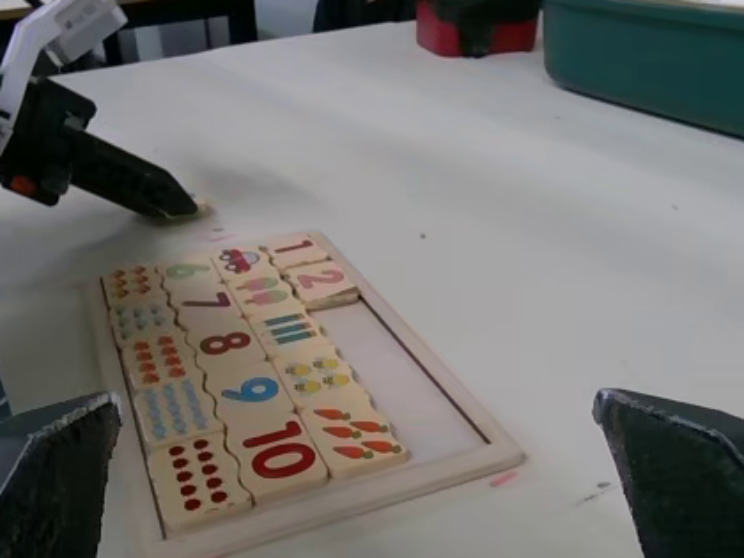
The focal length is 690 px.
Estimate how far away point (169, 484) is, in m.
0.228
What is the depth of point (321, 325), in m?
0.305
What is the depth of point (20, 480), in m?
0.070
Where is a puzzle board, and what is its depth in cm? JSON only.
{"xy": [360, 381], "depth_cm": 27.0}
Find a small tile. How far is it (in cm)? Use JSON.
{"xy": [176, 410], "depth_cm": 25.9}
